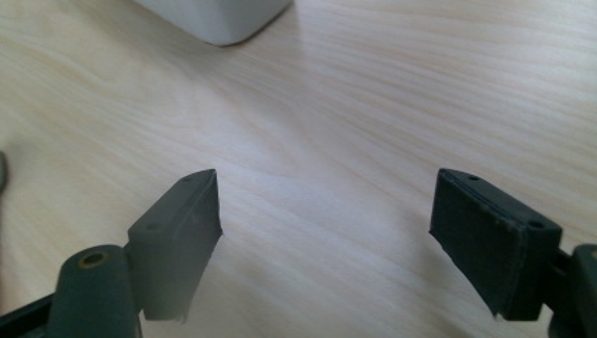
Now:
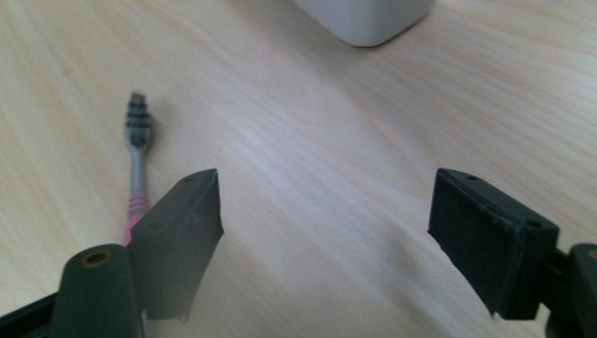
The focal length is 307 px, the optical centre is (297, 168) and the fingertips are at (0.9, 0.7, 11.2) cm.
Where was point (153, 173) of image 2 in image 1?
[11, 212]
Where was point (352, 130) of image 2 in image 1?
[222, 125]
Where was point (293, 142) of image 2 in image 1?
[163, 150]
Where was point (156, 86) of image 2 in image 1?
[19, 121]
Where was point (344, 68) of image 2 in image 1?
[213, 68]
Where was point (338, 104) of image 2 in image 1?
[208, 104]
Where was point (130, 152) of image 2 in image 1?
out of view
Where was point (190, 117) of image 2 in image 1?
[54, 145]
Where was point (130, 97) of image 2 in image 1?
out of view
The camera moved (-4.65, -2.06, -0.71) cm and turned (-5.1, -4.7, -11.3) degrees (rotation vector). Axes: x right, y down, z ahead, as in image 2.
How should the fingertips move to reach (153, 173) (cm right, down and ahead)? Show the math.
Same point in image 1: (11, 212)
Lens distortion: small
With the camera's turn undone = (11, 212) rotated by (5.1, 4.7, 11.3) degrees = (55, 132)
Disparity in x = 55 − 153 = -98 px
Pixels from centre = 55 − 297 = -242 px
Depth = (focal length × move right − pixels from centre × move ahead) / disparity = (307 × (-4.65) − (-242) × (-0.71)) / (-98) = (-1427.55 − 171.82) / (-98) = -1599.37 / (-98) = 16.3 cm
Right of the camera = (x − centre x) × depth / focal length = (153 − 297) × 16.3 / 307 = -7.6 cm
Down from the camera = (y − centre y) × depth / focal length = (173 − 168) × 16.3 / 307 = 0.3 cm
From the fingertips = (right, down, depth) − fingertips = (-7.6, 0.3, 16.3) − (0.9, 0.7, 11.2) = (-8.5, -0.4, 5.1) cm
Between the fingers? no
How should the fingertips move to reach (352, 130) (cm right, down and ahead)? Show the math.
Same point in image 1: (222, 125)
Lens distortion: small
With the camera's turn undone = (222, 125) rotated by (5.1, 4.7, 11.3) degrees = (259, 86)
Disparity in x = 259 − 352 = -93 px
Pixels from centre = 259 − 297 = -38 px
Depth = (focal length × move right − pixels from centre × move ahead) / disparity = (307 × (-4.65) − (-38) × (-0.71)) / (-93) = (-1427.55 − 26.98) / (-93) = -1454.53 / (-93) = 15.6 cm
Right of the camera = (x − centre x) × depth / focal length = (352 − 297) × 15.6 / 307 = 2.8 cm
Down from the camera = (y − centre y) × depth / focal length = (130 − 168) × 15.6 / 307 = -1.9 cm
From the fingertips = (right, down, depth) − fingertips = (2.8, -1.9, 15.6) − (0.9, 0.7, 11.2) = (1.9, -2.6, 4.4) cm
Between the fingers? no
